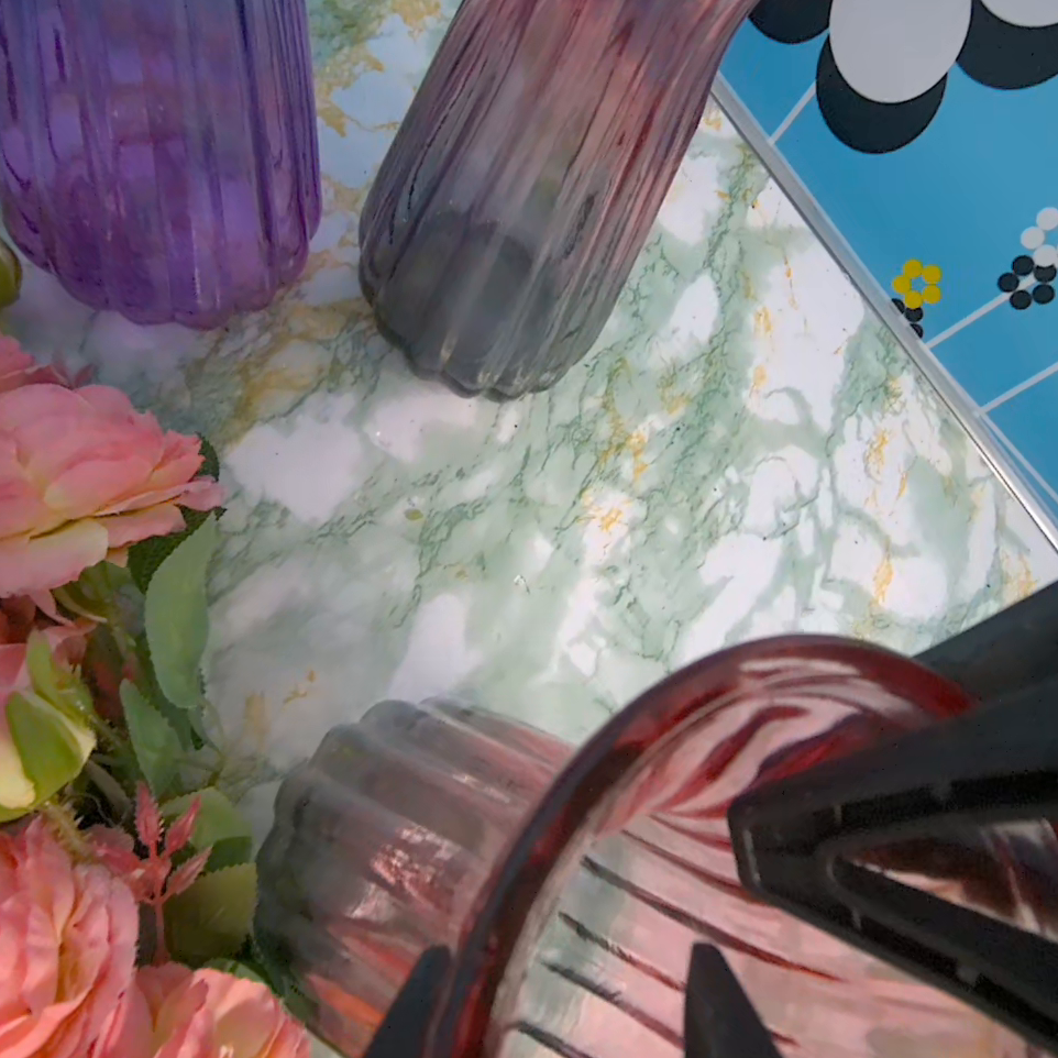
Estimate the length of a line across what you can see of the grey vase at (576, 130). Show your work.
Actual span ≈ 8.1 cm
Edge pixels: (439, 47), (669, 187)
Apparent span = √((669 − 439)² + (187 − 47)²) = 269 px
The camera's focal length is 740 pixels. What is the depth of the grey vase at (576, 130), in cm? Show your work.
Distance = focal length × actual span / apparent span = 740 × 8.1 / 269 = 22.3 cm
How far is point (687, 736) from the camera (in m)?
0.10
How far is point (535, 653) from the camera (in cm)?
30.9
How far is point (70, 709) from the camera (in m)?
0.17
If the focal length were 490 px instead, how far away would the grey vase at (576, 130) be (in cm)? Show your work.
Distance = focal length × actual span / apparent span = 490 × 8.1 / 269 = 14.8 cm
